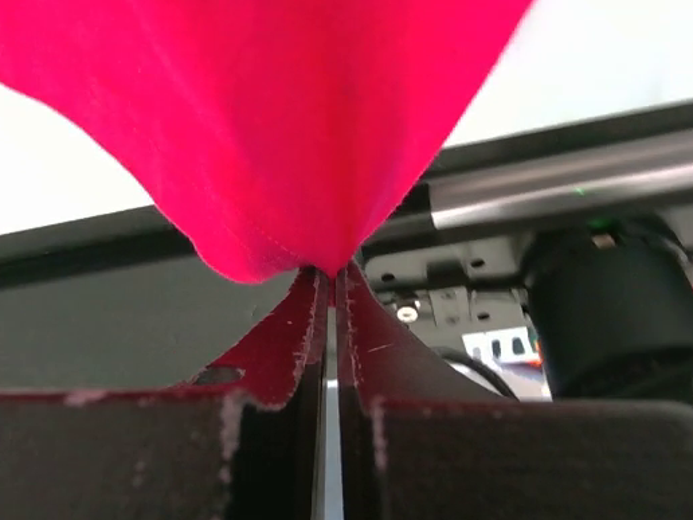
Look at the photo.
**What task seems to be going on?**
Gripping and lifting fabric

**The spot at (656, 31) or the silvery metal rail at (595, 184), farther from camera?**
silvery metal rail

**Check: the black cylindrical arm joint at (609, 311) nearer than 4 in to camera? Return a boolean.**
false

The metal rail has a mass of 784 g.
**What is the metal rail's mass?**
The metal rail's mass is 784 g.

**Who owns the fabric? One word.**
Unknown

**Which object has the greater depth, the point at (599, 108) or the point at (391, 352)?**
point at (599, 108)

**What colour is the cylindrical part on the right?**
The cylindrical part on the right is black.

